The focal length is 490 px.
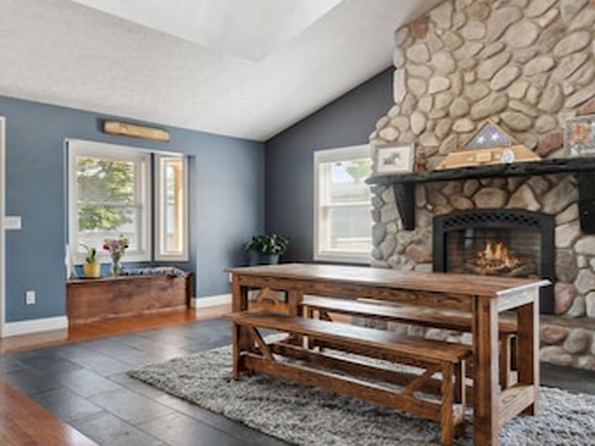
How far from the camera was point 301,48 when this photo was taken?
16.4 feet

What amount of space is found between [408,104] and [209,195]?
2.67 meters

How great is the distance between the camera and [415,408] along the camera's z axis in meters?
2.48

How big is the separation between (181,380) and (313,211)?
374 centimetres

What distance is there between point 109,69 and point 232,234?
2834 mm

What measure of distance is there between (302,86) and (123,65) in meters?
2.13

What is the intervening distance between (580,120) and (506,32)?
3.53 ft

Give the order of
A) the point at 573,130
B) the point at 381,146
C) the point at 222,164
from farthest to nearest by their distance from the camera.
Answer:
the point at 222,164, the point at 381,146, the point at 573,130

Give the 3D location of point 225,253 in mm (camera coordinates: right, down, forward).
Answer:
(-998, 421, 6586)

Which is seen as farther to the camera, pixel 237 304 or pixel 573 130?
pixel 573 130

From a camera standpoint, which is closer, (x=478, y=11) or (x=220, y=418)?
(x=220, y=418)

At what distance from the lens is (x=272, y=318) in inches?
124

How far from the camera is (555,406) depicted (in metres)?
2.95

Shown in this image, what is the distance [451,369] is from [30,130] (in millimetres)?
4343

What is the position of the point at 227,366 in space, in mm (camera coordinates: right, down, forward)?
(-517, 1034, 3482)

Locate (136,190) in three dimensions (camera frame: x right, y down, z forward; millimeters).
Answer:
(-2095, -416, 6145)

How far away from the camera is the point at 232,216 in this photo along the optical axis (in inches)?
262

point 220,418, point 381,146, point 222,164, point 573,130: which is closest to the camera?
point 220,418

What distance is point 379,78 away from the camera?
6.01 metres

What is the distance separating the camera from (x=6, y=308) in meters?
4.39

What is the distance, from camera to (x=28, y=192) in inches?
180

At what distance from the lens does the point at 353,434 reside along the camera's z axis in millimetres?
2401

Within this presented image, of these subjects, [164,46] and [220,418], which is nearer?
[220,418]
